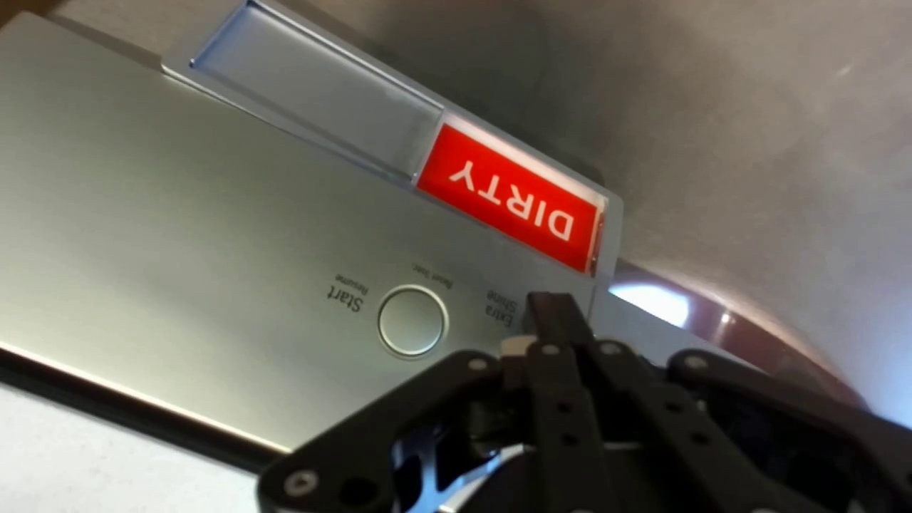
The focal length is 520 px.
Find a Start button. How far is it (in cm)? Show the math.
Position in the image: (411, 321)
Edge pixels: (387, 345), (435, 297)
Span in pixels = sqrt((435 - 387)^2 + (345 - 297)^2) = 68 px
Actual span: about 2.2 cm
Distance from the camera = focal length * actual span / span in pixels = 520 * 2.2 / 68 = 16.8 cm
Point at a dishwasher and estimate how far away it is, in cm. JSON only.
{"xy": [214, 227], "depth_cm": 15.5}
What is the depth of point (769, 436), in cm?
10.8
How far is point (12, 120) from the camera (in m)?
0.148
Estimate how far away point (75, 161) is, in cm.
15.0
